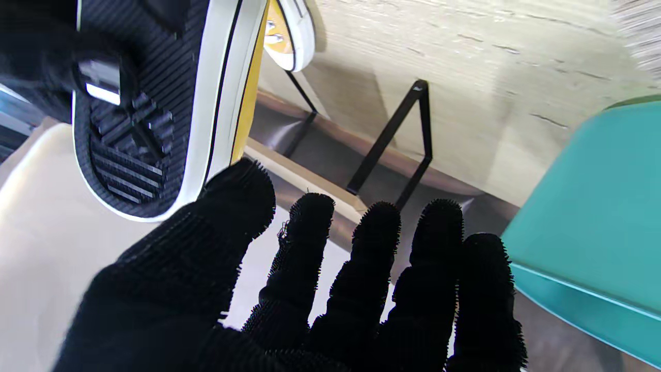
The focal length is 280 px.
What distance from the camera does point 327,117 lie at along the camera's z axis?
2.030 ft

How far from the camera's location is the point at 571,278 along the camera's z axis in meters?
0.17

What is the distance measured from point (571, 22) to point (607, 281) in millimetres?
160

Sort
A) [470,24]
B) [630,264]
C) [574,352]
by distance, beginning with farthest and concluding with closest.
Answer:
[574,352] → [470,24] → [630,264]

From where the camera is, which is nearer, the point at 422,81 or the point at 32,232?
the point at 422,81

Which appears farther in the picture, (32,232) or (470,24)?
(32,232)

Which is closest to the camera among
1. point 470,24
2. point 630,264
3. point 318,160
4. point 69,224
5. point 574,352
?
point 630,264

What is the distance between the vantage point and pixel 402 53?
0.30 meters

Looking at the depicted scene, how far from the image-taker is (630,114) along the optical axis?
0.632 ft

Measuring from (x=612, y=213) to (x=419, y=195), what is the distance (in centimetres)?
33.9

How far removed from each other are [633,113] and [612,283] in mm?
125

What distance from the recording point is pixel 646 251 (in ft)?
0.49

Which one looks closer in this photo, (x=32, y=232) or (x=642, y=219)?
(x=642, y=219)

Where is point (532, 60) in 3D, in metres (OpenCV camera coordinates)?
(0.163, -0.106, 0.217)

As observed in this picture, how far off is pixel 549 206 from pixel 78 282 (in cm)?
90.1

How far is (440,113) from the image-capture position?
1.168 feet

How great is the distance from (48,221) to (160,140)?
0.87 metres

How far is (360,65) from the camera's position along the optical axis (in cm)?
37.4

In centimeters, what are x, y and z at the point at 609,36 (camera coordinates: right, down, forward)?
(17.7, -10.0, 17.1)

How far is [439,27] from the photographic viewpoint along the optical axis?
0.24 meters

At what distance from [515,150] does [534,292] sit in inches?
6.86

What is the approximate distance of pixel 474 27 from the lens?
8.75 inches

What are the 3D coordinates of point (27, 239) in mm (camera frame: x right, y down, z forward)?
(-799, 114, 749)
